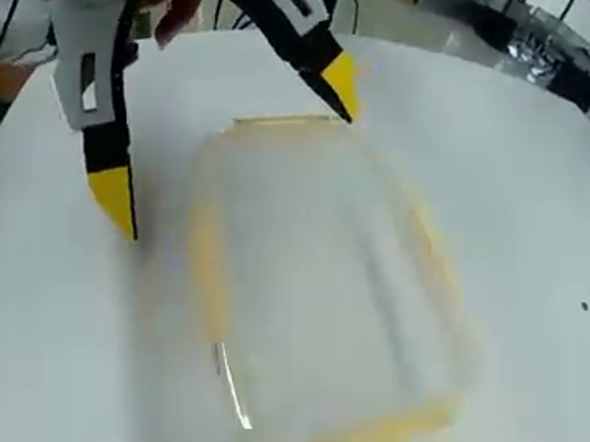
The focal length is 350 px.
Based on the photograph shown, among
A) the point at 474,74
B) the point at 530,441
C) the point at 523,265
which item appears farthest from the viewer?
the point at 474,74

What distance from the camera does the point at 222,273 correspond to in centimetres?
21.6

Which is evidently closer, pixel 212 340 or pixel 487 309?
pixel 212 340

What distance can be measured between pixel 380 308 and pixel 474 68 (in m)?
0.569

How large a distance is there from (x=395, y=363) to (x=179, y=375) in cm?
13.0

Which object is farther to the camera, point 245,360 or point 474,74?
point 474,74

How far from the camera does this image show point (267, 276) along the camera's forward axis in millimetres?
219

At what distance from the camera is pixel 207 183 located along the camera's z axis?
0.261 metres

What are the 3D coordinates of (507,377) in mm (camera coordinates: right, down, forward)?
(154, 106, 196)

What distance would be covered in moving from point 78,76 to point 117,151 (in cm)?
4.2

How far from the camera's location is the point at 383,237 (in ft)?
0.834

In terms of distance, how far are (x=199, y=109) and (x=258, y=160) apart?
95 millimetres

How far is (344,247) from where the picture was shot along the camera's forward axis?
0.795 ft

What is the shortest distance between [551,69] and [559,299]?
3.756m

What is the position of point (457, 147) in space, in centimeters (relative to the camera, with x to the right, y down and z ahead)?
(17.9, -8.9, 35.3)

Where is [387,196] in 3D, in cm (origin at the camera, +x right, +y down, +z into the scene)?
(7.6, -2.2, 28.1)

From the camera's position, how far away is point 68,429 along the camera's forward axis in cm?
13.9

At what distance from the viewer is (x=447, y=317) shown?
0.220m

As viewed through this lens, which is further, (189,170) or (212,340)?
(189,170)

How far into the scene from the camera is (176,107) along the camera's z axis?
0.319 meters

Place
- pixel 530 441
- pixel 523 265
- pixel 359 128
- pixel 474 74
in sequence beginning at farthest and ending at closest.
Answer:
1. pixel 474 74
2. pixel 359 128
3. pixel 523 265
4. pixel 530 441

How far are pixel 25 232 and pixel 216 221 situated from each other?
0.519 feet

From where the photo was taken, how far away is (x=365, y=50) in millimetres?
478
